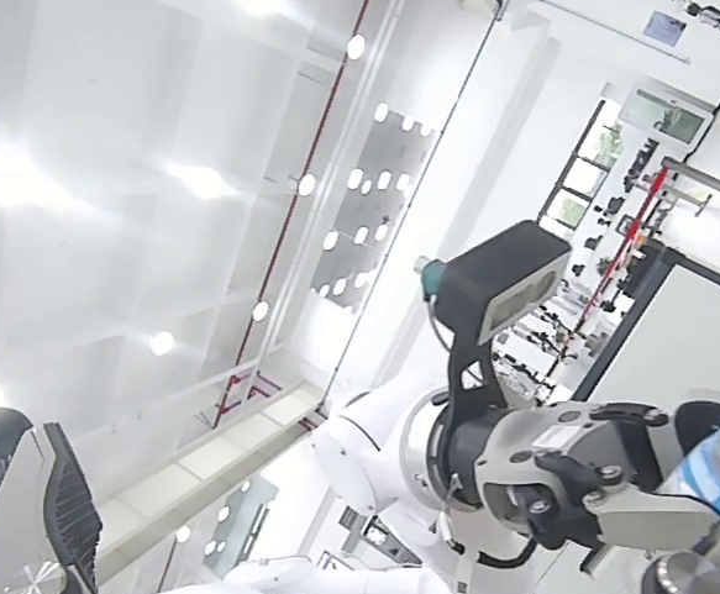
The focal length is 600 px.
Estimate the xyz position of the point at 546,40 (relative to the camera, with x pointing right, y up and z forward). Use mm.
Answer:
(1636, 2193, 5500)

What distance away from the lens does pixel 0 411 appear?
58.9 centimetres

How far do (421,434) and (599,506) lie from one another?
0.138 metres

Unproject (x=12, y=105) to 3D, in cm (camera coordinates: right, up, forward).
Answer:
(-186.2, 99.5, 325.3)

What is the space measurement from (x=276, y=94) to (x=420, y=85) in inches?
69.53

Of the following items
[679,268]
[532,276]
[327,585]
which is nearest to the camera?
[532,276]

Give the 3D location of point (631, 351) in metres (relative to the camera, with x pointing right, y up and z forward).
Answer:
(0.433, -0.100, 0.961)

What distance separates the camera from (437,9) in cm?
582.4

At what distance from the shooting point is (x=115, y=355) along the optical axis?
4419 millimetres

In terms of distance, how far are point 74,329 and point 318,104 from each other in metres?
2.750

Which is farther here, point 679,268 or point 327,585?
point 679,268

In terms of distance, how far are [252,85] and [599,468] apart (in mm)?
4719

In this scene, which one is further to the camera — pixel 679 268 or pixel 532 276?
pixel 679 268

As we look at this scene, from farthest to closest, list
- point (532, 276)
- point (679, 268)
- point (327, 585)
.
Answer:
point (679, 268), point (327, 585), point (532, 276)

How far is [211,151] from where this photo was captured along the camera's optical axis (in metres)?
4.519

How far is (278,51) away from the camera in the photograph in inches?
184.80

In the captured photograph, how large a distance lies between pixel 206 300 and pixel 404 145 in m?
2.552

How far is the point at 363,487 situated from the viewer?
42.4 cm

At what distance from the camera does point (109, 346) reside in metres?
4.358

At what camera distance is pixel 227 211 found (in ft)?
15.954

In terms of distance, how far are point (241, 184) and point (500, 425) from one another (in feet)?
15.527

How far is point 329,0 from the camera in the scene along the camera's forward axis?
4.965 meters
